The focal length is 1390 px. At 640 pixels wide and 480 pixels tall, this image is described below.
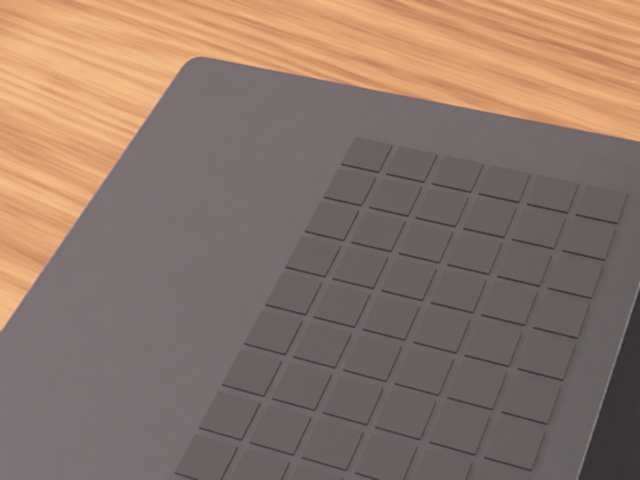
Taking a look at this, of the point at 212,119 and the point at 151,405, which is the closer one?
the point at 151,405

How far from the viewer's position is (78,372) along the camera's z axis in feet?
1.620

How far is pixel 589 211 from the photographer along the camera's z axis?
0.522 metres

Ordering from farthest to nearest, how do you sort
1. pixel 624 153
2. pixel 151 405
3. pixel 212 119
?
pixel 212 119 > pixel 624 153 > pixel 151 405

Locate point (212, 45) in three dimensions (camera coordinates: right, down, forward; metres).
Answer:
(-0.049, -0.089, 0.633)

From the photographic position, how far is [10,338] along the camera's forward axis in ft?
1.665

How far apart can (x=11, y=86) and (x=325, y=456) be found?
0.261 meters

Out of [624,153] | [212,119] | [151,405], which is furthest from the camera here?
[212,119]

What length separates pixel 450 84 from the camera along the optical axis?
599 mm

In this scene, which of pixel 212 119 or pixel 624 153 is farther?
pixel 212 119

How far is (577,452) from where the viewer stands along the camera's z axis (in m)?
0.452

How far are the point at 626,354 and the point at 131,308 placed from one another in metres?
0.182

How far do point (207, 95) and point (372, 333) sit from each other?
0.491ft

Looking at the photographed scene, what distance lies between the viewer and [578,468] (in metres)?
0.448

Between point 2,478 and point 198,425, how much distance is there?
68mm

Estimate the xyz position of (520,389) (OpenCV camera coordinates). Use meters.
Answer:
(0.068, 0.051, 0.470)

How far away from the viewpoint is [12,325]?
512 mm

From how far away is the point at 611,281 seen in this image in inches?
19.64

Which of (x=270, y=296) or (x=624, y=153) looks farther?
(x=624, y=153)

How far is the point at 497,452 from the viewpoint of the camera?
0.454 meters

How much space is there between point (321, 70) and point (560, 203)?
14.0 centimetres

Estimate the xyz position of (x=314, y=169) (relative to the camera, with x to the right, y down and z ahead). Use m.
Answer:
(-0.002, -0.028, 0.552)
